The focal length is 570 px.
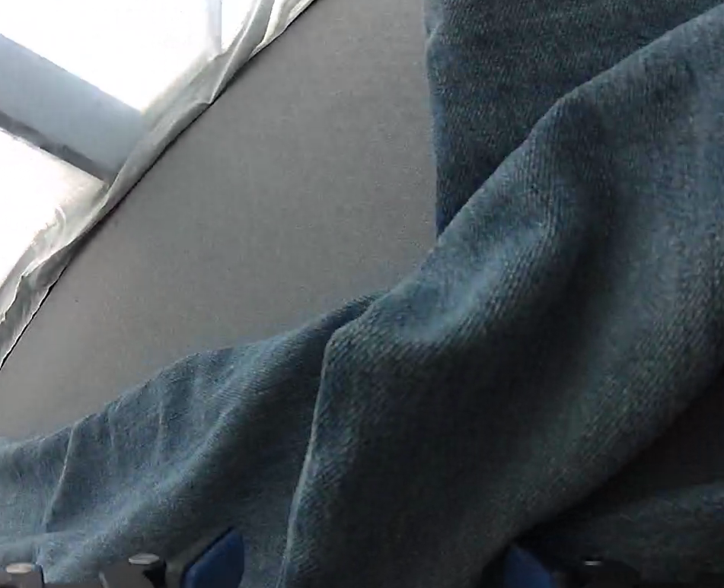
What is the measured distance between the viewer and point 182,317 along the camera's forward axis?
1.079 feet

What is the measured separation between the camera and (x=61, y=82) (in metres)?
0.417

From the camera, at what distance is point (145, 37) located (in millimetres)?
421

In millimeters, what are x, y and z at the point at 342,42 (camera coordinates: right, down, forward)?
(-13, -168, 348)

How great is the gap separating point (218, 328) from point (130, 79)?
286 mm

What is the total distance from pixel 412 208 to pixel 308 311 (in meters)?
0.065

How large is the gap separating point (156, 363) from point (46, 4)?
12.36 inches

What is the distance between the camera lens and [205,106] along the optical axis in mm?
442

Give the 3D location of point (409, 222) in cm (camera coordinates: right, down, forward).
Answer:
(2.0, -3.1, 23.9)

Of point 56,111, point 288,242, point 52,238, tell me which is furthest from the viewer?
point 52,238

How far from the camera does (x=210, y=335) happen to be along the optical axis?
0.300m

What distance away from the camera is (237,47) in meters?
0.426

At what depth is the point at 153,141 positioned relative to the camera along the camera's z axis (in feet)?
1.516

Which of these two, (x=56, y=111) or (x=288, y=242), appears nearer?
(x=288, y=242)

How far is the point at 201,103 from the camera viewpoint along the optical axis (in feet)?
1.447

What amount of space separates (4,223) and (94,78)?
0.194 meters

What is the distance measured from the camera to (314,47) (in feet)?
1.217

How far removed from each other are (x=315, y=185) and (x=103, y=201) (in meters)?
0.294

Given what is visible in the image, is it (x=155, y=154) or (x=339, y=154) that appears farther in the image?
(x=155, y=154)

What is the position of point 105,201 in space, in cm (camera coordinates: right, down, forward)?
(-23.7, -9.3, 48.8)

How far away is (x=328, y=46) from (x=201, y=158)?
0.413ft

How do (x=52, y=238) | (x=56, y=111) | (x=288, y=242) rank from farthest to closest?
(x=52, y=238) → (x=56, y=111) → (x=288, y=242)

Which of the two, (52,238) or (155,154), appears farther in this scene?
(52,238)
